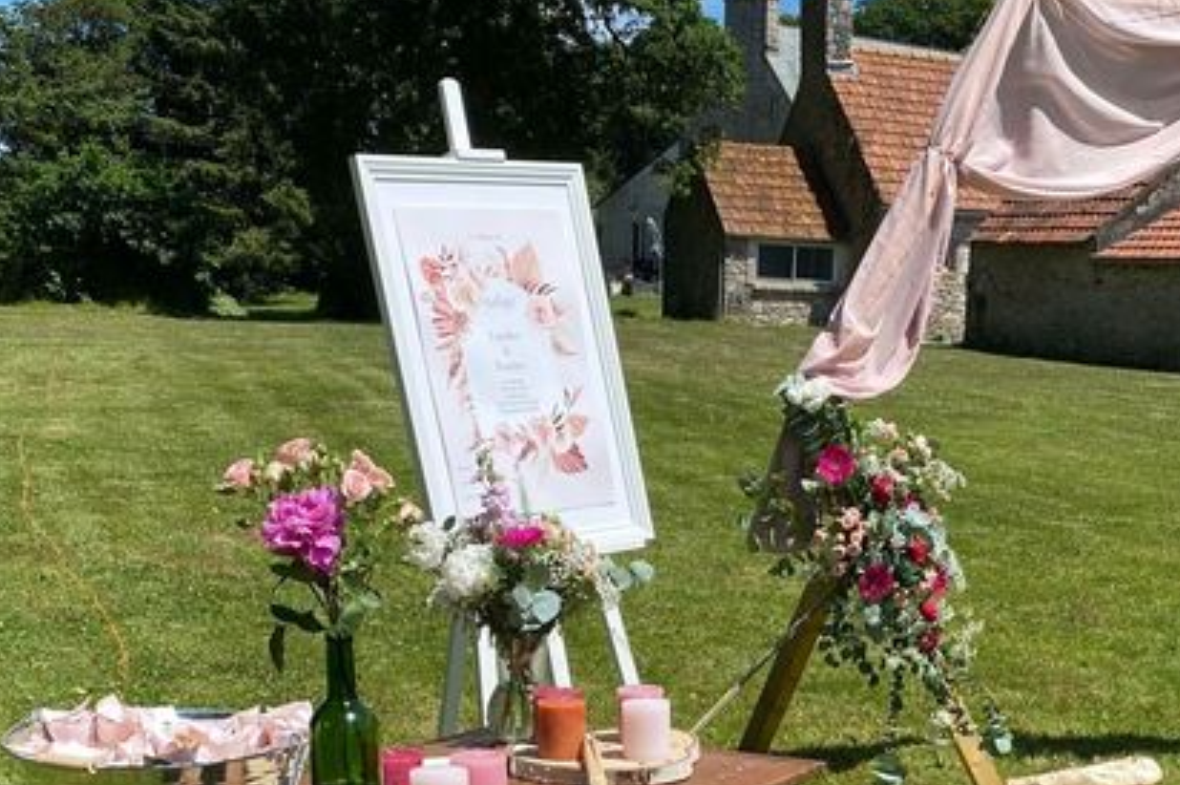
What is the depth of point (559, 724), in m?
3.135
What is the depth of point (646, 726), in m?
3.178
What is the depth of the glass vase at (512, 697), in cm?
333.2
